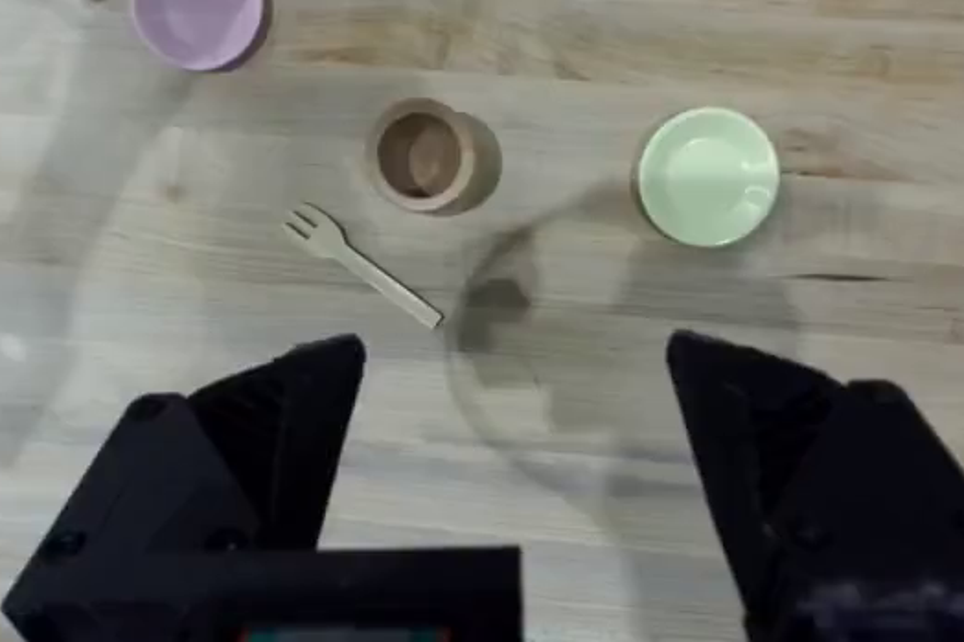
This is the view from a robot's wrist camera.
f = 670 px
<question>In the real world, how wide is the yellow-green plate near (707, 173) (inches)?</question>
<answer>That'd be about 3.2in.</answer>
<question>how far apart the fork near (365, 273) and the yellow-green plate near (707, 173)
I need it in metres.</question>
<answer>Around 0.213m.</answer>
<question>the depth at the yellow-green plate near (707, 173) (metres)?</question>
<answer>Around 0.393m.</answer>
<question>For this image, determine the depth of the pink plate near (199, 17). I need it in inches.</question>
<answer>About 15.7in from the camera.</answer>
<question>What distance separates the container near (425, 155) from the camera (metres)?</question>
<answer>The depth is 0.394m.</answer>
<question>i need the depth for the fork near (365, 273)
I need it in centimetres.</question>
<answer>Somewhere near 41.2cm.</answer>
